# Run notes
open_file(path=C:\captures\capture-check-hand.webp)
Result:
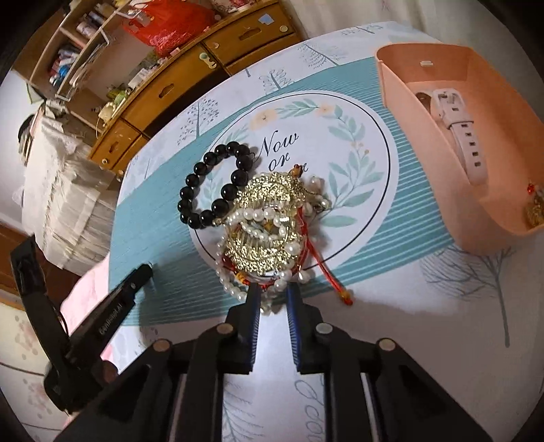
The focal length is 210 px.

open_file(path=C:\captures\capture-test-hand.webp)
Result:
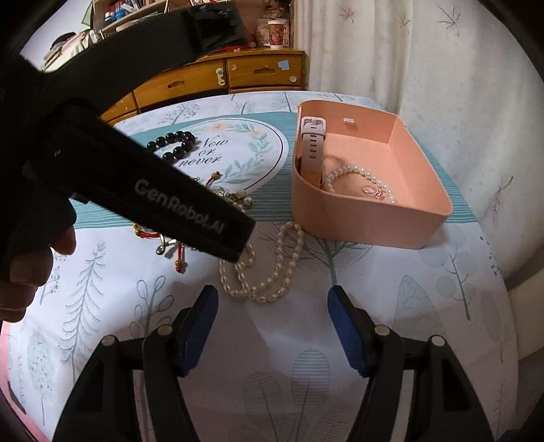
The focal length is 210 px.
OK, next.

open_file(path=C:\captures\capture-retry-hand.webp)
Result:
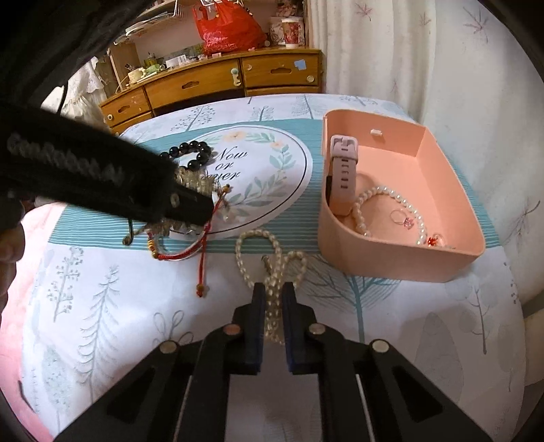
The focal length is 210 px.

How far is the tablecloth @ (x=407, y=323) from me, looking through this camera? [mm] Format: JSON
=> {"value_mm": 113}
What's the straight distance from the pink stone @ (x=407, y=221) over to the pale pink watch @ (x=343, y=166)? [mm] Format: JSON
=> {"value_mm": 87}
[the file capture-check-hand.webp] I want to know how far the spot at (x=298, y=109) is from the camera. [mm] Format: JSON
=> {"value_mm": 184}
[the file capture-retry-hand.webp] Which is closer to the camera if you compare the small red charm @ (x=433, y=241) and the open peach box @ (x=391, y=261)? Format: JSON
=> {"value": "open peach box"}
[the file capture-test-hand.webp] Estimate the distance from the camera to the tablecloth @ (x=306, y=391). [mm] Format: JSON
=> {"value_mm": 95}
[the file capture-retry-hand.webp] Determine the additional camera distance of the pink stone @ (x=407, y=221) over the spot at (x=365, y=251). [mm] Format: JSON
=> {"value_mm": 48}
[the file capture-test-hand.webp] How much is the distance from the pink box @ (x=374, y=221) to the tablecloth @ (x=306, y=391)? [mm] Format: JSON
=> {"value_mm": 117}
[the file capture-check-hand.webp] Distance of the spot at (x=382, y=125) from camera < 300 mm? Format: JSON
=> {"value": true}
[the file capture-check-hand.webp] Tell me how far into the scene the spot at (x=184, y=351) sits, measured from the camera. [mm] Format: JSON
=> {"value_mm": 63}
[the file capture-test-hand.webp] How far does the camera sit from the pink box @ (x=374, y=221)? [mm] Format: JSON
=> {"value_mm": 130}
